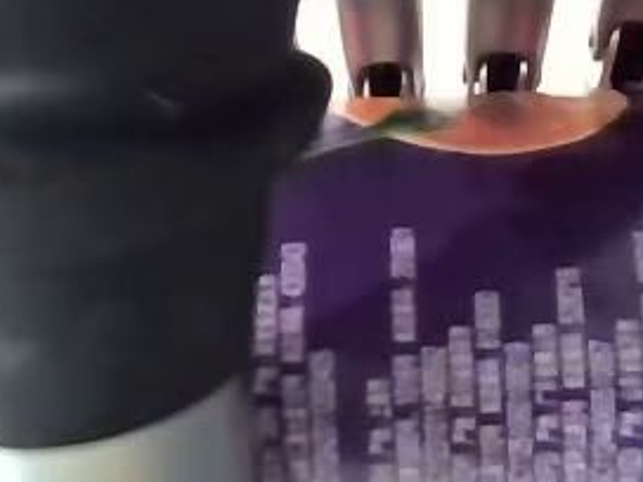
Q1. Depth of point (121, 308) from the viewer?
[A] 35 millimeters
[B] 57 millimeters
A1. [B]

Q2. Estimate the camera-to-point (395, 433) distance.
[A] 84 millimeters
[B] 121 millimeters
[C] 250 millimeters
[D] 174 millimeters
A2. [A]

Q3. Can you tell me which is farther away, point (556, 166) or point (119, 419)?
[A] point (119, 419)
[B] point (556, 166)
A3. [B]

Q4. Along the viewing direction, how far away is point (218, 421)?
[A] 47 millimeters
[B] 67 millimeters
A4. [B]

